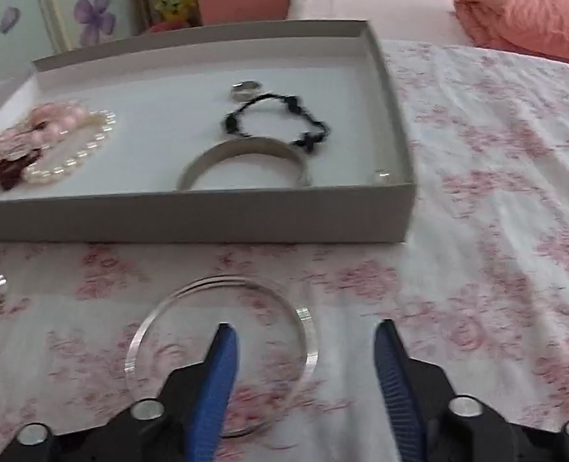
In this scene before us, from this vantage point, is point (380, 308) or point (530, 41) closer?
point (380, 308)

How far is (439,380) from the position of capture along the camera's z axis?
0.275ft

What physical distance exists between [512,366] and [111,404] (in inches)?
6.17

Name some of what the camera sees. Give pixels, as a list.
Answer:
- thin silver bangle [152, 329]

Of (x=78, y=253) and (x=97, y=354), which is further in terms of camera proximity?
(x=78, y=253)

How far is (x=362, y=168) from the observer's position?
0.692 ft

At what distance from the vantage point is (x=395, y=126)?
196mm

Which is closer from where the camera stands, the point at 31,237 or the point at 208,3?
the point at 31,237

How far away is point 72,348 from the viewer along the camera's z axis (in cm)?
15.2

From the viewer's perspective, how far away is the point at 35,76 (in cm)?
32.8

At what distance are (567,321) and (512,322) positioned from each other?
0.03 meters

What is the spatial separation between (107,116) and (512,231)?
27.1cm

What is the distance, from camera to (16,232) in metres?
0.19

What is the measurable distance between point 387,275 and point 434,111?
14.5cm

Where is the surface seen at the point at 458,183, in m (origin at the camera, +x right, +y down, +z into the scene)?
(0.094, -0.026, 0.201)

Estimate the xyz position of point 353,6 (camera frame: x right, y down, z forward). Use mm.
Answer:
(244, -828, 1292)

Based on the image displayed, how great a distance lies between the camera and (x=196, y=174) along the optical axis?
0.702 feet

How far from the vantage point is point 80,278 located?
178 millimetres
